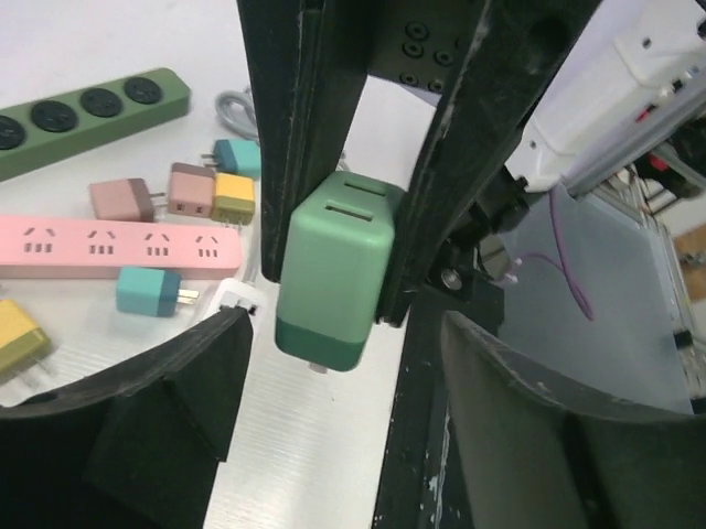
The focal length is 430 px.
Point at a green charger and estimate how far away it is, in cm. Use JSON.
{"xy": [342, 228], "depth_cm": 9.9}
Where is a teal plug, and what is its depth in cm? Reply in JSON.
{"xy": [146, 291], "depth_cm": 33.7}
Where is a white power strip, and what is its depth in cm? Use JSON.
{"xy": [234, 292], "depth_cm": 38.0}
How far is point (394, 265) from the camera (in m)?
0.108
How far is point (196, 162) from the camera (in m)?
0.462
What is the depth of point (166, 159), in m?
0.448
